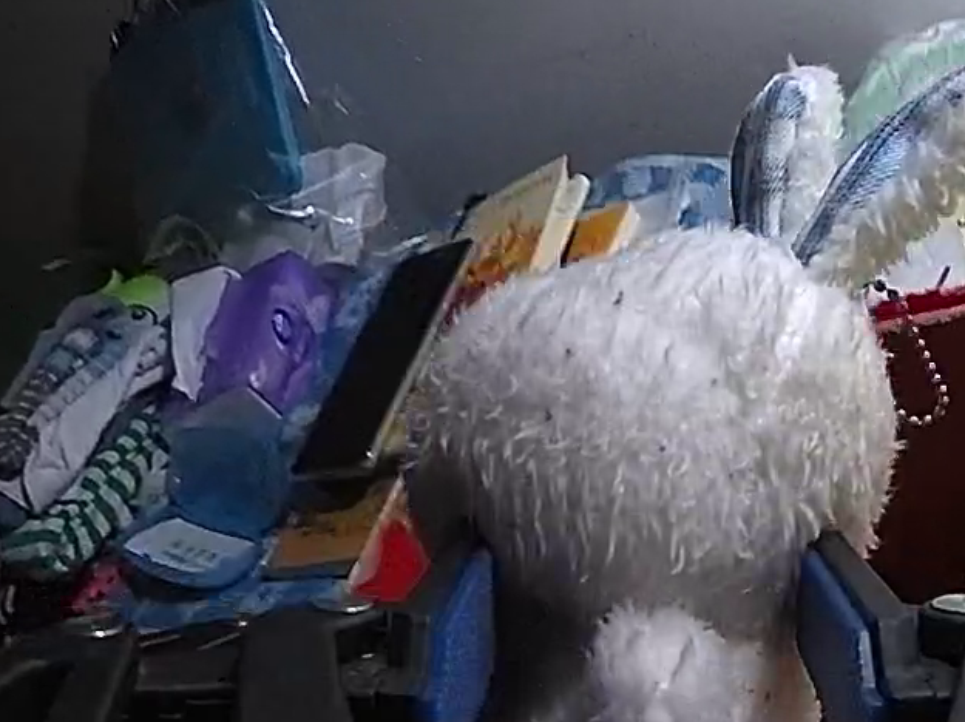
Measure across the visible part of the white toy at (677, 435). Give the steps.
Actual span ≈ 5.7 cm
Endpoints: (435, 356), (882, 503)
Span in pixels = √((882 - 435)² + (503 - 356)²) = 471 px
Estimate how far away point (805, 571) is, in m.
0.124
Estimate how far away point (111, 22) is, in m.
0.976
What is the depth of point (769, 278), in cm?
13.9
